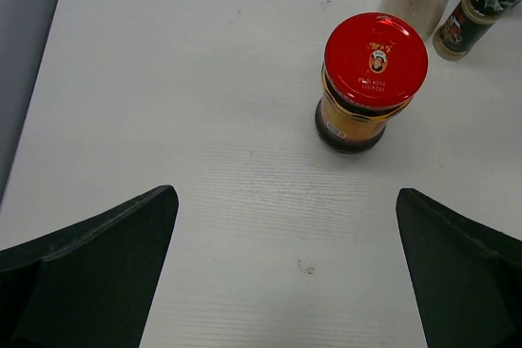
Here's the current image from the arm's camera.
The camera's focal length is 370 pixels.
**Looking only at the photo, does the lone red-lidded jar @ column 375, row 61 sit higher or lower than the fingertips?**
higher

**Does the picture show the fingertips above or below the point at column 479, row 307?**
above

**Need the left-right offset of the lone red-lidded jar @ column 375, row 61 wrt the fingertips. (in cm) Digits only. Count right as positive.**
5.1

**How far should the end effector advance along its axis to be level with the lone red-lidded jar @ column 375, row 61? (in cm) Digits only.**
10.5

